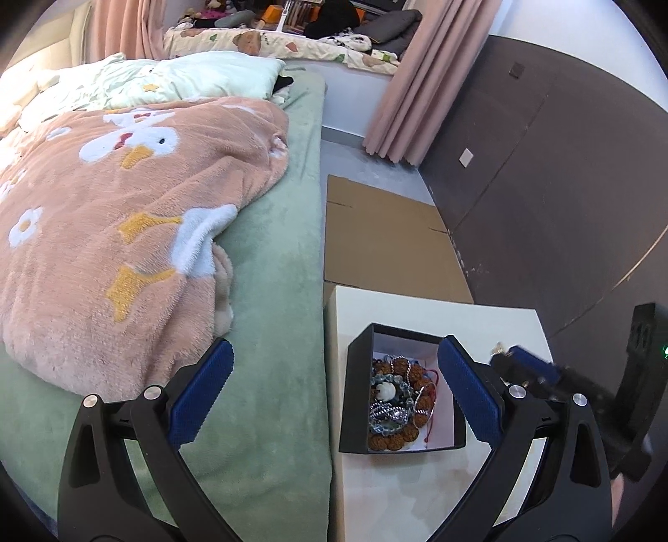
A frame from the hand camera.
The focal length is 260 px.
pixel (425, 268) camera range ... 108.3 centimeters.
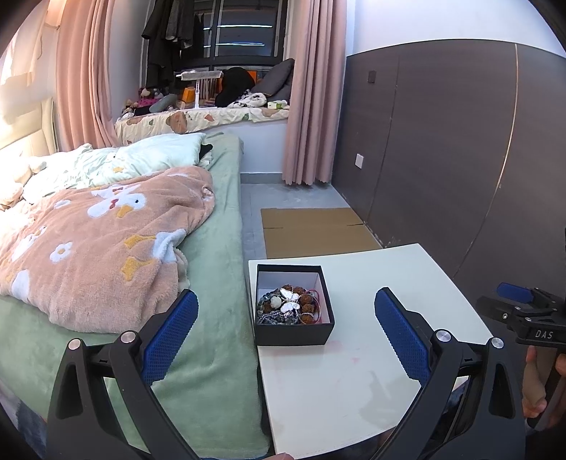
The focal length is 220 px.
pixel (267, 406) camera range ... 21.7 centimeters.
